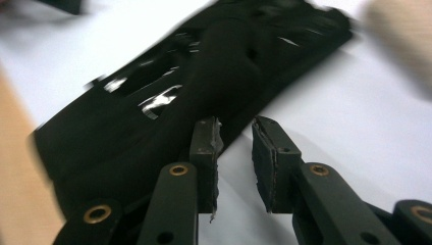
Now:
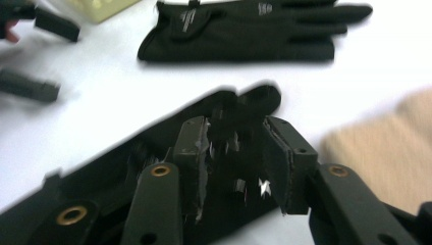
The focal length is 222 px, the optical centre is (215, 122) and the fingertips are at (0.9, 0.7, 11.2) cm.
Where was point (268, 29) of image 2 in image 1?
out of view
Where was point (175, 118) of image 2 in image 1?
[214, 8]
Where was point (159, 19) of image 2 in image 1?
out of view
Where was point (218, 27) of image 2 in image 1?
out of view
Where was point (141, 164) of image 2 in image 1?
[185, 48]
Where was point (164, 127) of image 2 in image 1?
[205, 14]
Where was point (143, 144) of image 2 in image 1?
[185, 33]
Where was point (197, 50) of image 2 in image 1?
out of view
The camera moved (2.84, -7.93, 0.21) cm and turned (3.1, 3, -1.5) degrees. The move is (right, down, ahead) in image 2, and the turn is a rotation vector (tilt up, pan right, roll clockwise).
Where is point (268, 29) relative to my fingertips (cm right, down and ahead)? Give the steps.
Match in image 1: out of view, so can't triangulate
Depth: about 22.2 cm
Right of the camera = (x - centre x) * depth / focal length = (268 - 215) * 22.2 / 222 = 5.3 cm
Down from the camera = (y - centre y) * depth / focal length = (29 - 122) * 22.2 / 222 = -9.3 cm
From the fingertips = (right, down, depth) - fingertips = (5.3, -9.3, 22.2) - (0.9, 0.7, 11.2) = (4.4, -10.0, 11.0) cm
Would the fingertips close on that exact spot? no
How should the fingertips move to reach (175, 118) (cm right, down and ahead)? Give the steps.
Match in image 1: (214, 8)
Lens distortion: small
Without the rotation = (214, 8) rotated by (-3.1, -3, 1.5) degrees = (205, 23)
Shift in y = 23 - 118 = -95 px
Pixels from centre = 23 - 122 = -99 px
Depth = (focal length * move down - pixels from centre * move ahead) / shift = (222 * (-7.93) - (-99) * 0.21) / (-95) = (-1760.46 - (-20.79)) / (-95) = -1739.67 / (-95) = 18.3 cm
Right of the camera = (x - centre x) * depth / focal length = (175 - 215) * 18.3 / 222 = -3.3 cm
Down from the camera = (y - centre y) * depth / focal length = (118 - 122) * 18.3 / 222 = -0.3 cm
From the fingertips = (right, down, depth) - fingertips = (-3.3, -0.3, 18.3) - (0.9, 0.7, 11.2) = (-4.2, -1.0, 7.1) cm
Would the fingertips close on that exact spot? no
